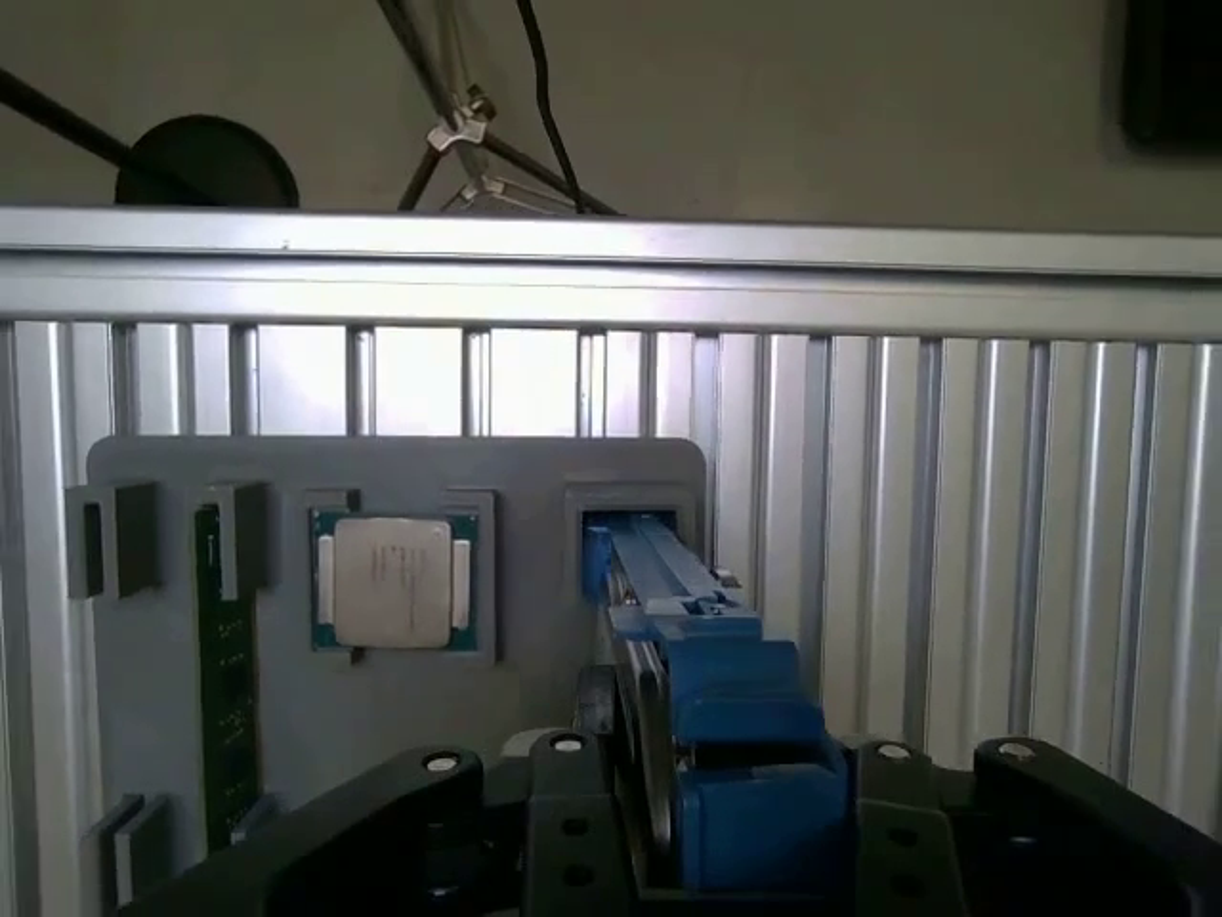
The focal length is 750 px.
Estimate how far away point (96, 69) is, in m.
1.040
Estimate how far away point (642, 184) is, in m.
1.072
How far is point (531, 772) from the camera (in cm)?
9.6
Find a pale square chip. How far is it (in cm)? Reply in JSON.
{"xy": [392, 562], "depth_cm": 23.9}
